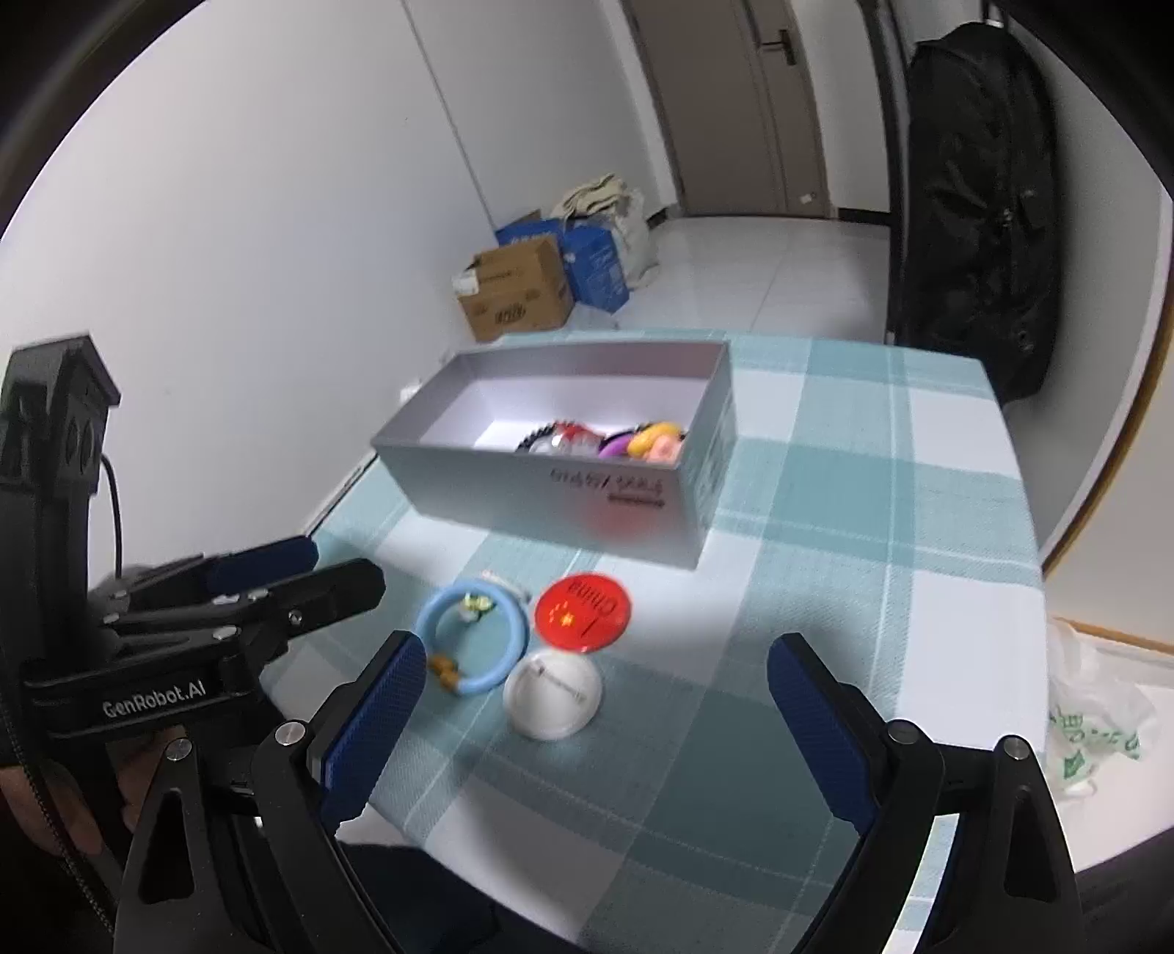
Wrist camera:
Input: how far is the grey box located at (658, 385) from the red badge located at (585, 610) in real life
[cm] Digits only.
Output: 13.0
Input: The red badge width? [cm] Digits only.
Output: 4.2
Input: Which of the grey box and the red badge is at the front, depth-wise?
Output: red badge
